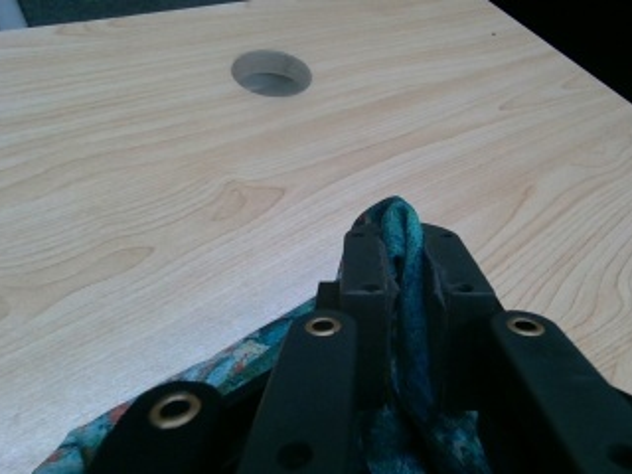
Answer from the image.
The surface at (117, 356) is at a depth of 0.162 m.
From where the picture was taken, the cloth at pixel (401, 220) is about 0.102 m away.
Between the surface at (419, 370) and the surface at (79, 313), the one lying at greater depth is the surface at (79, 313).
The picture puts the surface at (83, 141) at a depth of 0.221 m.
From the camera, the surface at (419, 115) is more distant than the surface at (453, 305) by 0.197 m.
